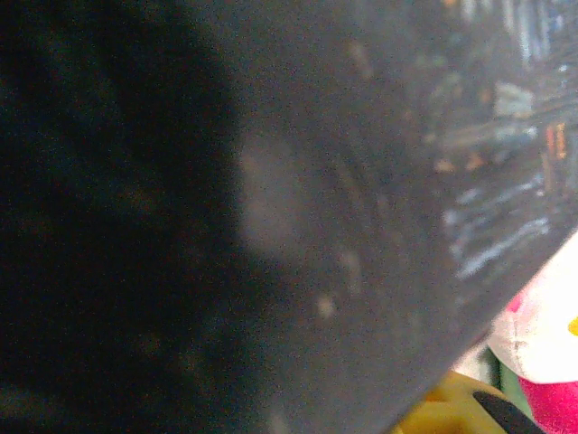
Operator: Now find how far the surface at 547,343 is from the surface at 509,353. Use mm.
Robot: 22
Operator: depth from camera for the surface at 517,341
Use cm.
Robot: 17.9
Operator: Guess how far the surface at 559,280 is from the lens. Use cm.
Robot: 16.8
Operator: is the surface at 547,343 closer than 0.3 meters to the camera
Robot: Yep
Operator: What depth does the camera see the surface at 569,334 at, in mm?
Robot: 166
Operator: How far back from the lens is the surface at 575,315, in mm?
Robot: 164
